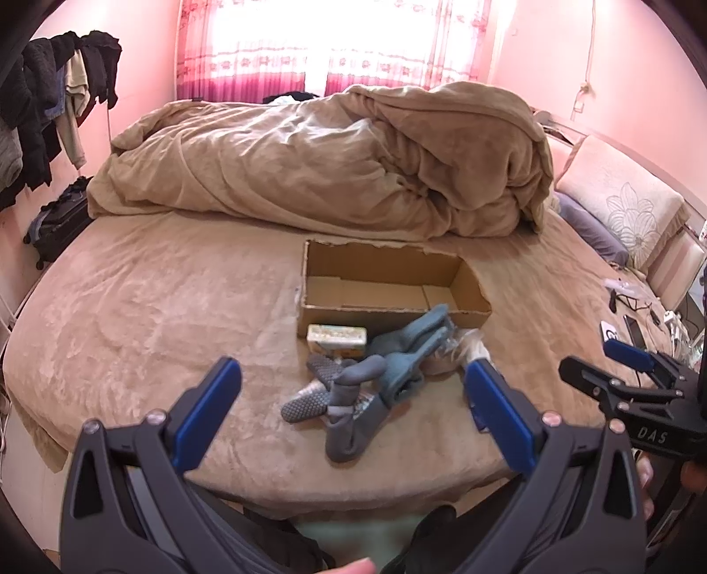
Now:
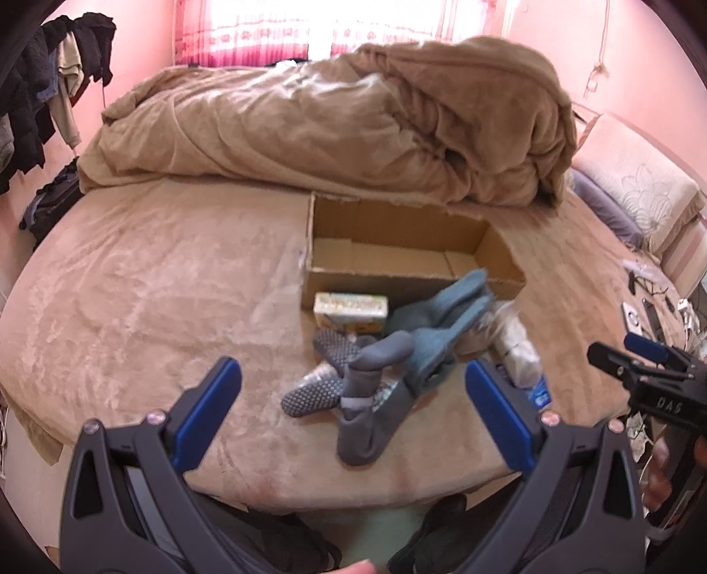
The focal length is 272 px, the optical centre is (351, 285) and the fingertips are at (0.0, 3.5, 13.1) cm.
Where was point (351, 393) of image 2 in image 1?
[336, 403]
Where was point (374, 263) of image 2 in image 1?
[359, 298]
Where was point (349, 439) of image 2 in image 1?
[334, 439]
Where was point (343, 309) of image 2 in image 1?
[330, 338]
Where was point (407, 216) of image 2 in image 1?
[388, 256]
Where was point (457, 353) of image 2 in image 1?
[424, 373]
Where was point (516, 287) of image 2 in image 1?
[482, 316]
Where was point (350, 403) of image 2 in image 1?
[334, 411]
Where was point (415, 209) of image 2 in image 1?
[395, 250]
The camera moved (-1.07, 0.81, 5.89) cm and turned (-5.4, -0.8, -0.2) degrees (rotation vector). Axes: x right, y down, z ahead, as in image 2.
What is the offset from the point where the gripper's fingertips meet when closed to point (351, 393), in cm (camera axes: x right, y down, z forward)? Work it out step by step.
In image 1: (336, 403)
Lens distortion: too large to triangulate
Depth by eye ≈ 18.2 cm
Right of the camera ≈ 0.0 cm
Down from the camera ≈ 7.7 cm
Offset = (right, down, depth) - fingertips = (0.0, 7.7, 18.2) - (0.0, 3.5, 13.1) = (0.0, 4.2, 5.1) cm
Between the fingers? no
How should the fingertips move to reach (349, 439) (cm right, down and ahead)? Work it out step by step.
In image 1: (334, 439)
Lens distortion: too large to triangulate
Depth by eye ≈ 17.3 cm
Right of the camera ≈ -0.2 cm
Down from the camera ≈ 11.1 cm
Offset = (right, down, depth) - fingertips = (-0.2, 11.1, 17.3) - (0.0, 3.5, 13.1) = (-0.2, 7.6, 4.2) cm
Between the fingers? no
